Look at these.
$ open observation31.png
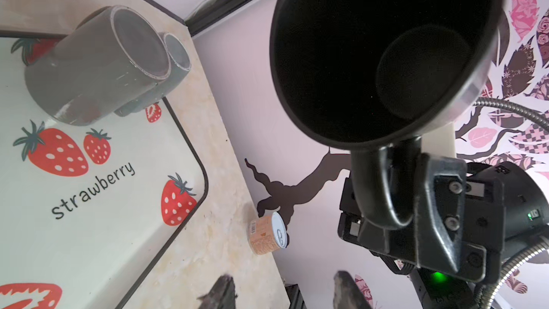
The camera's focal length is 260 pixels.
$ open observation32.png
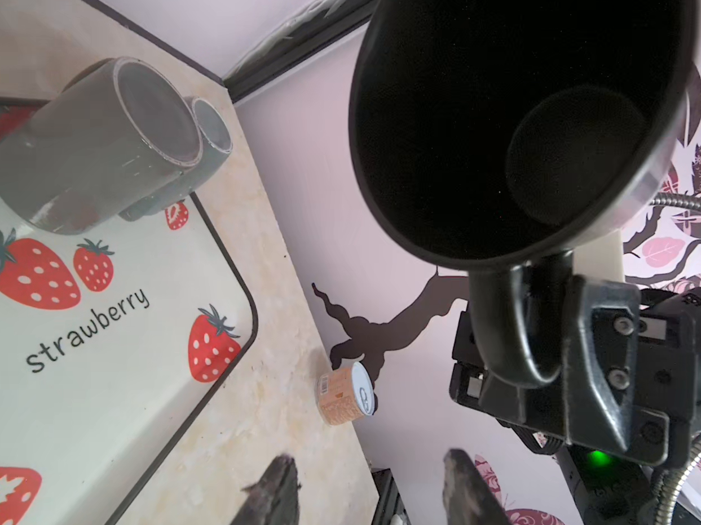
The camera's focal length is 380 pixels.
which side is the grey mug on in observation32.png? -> left
